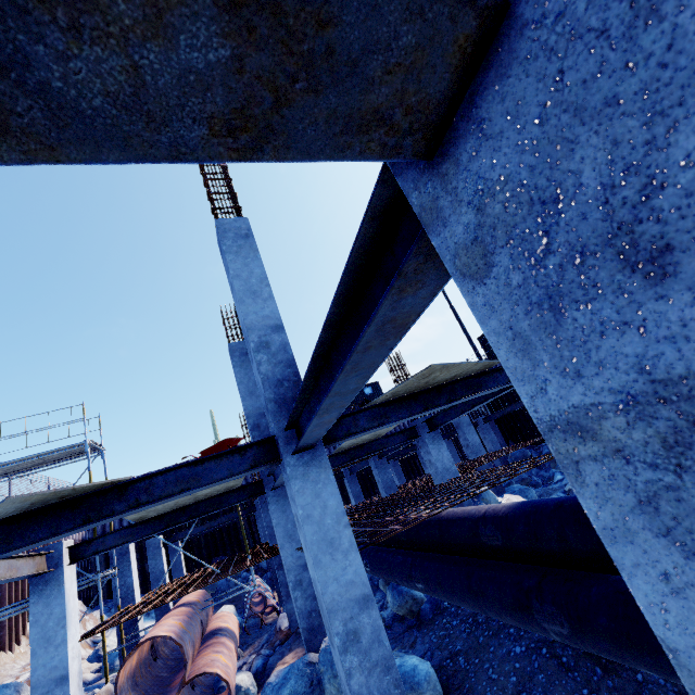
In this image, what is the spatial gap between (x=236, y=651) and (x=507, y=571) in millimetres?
9676

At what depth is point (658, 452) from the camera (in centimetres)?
59

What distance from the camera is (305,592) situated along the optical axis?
8.35 metres

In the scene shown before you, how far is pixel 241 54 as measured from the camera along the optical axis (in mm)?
584

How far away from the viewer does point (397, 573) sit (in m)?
7.29

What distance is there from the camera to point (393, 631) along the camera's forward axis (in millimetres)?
8156

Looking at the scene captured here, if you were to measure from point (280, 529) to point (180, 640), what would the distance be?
283cm

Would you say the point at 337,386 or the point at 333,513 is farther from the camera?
the point at 333,513

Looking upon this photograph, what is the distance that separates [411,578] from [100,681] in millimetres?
13652

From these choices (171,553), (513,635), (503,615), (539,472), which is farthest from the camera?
(171,553)

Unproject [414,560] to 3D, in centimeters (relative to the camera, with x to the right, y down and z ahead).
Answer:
(130, 417, 679)

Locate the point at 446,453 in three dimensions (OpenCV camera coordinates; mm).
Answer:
(3114, 3318, 10891)

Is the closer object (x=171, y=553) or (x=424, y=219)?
(x=424, y=219)

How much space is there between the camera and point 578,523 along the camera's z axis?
3527 millimetres

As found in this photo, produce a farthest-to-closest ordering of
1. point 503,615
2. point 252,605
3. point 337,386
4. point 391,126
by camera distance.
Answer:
point 252,605
point 503,615
point 337,386
point 391,126

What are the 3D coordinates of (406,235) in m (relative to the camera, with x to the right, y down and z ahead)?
(0.27, -0.51, 1.58)

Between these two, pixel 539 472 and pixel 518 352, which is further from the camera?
pixel 539 472

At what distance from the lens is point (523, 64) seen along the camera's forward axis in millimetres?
666

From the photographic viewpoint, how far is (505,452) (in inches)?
488

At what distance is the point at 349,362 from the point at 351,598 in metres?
3.68

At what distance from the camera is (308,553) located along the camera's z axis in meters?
4.50

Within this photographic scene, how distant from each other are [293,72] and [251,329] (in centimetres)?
519

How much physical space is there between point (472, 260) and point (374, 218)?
843 mm
